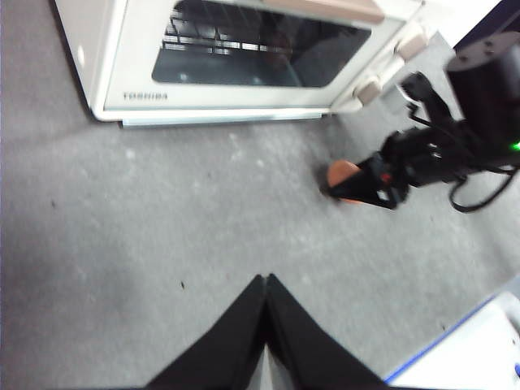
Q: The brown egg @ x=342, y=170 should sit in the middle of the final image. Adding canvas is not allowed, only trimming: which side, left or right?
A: Left.
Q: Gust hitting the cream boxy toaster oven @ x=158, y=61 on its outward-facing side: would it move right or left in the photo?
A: Right.
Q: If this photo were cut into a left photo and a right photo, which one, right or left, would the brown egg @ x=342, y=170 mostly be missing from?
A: Left.
